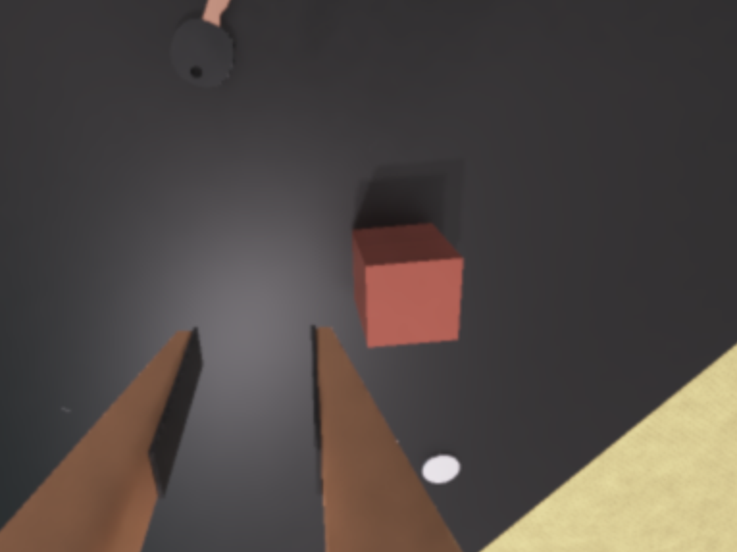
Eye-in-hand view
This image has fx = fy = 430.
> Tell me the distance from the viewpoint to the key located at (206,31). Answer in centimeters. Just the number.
12.4
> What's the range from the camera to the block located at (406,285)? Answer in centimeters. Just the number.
14.9
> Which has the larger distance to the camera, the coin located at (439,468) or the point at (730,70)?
coin located at (439,468)
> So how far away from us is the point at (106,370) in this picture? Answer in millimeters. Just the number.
181
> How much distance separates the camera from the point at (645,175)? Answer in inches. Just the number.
7.2
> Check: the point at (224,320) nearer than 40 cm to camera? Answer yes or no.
Yes.
